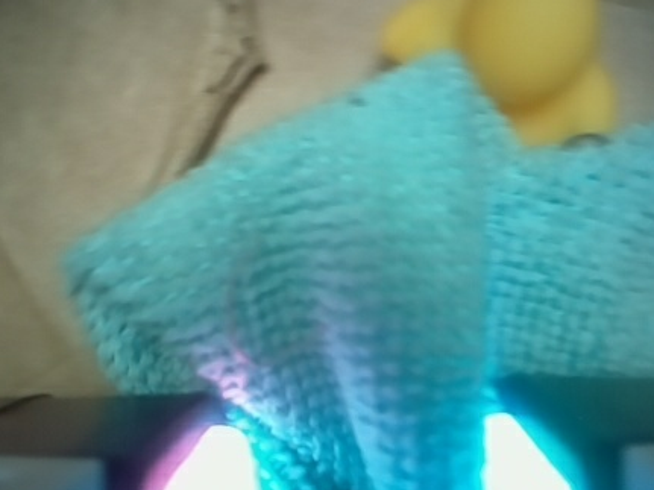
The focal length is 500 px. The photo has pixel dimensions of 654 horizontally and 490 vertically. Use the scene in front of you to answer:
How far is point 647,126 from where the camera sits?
8.0 cm

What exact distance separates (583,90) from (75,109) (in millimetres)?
79

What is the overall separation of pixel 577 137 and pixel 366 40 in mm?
37

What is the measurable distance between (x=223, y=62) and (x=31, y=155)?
3.6 centimetres

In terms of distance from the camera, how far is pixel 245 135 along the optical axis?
3.23 inches

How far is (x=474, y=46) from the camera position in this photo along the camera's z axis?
0.064m

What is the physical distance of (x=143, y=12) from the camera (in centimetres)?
8.4

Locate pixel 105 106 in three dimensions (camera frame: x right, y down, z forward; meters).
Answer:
(-0.037, -0.023, 0.083)

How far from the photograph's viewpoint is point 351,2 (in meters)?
0.083

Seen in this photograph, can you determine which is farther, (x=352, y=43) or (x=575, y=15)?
(x=352, y=43)

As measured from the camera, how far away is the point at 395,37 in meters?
0.072

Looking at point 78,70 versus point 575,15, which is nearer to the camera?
point 575,15

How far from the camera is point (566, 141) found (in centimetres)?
6.9

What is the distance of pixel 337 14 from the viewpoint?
0.273ft

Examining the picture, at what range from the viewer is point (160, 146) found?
0.082 metres

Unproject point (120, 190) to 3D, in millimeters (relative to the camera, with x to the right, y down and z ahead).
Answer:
(-34, -9, 82)

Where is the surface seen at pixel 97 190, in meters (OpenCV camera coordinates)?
(-0.038, -0.009, 0.082)

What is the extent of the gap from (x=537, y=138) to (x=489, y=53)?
15 mm

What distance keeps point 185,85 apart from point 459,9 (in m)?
0.045

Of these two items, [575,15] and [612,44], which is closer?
[575,15]
